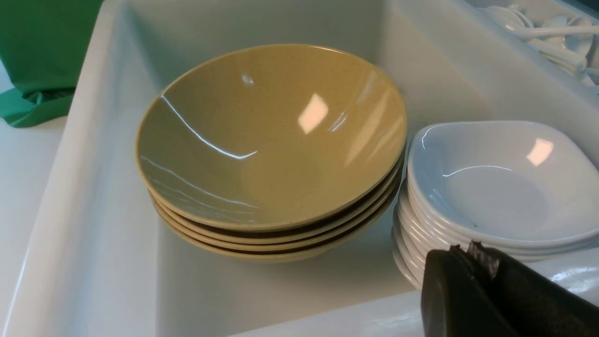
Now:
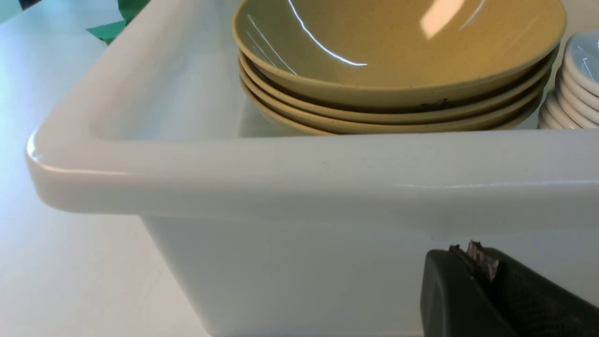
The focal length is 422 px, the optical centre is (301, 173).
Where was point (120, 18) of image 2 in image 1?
[13, 86]
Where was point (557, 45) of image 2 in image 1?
[404, 150]
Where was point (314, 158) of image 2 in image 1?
out of view
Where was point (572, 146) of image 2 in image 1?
[391, 315]
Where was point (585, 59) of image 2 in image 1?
[425, 155]
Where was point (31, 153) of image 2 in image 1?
out of view
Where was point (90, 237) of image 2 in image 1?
out of view
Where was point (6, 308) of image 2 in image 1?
out of view
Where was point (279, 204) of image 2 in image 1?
out of view
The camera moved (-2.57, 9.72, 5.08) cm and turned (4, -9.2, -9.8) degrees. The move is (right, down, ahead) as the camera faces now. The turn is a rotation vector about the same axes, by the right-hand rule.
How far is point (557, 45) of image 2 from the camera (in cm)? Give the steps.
In image 1: (404, 150)
Lens distortion: small
Corrected for the turn = (404, 150) rotated by (-4, 9.2, 9.8) degrees = (479, 204)
Parallax in y = 204 - 45 = 159 px
Pixels from centre = 204 - 173 = 31 px
Depth = (focal length × move down - pixels from centre × move ahead) / parallax = (422 × 9.72 - 31 × 5.08) / 159 = (4101.84 - 157.48) / 159 = 3944.36 / 159 = 24.8 cm
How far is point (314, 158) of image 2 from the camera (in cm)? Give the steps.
In image 1: out of view, so can't triangulate
Estimated depth ≈ 13.5 cm
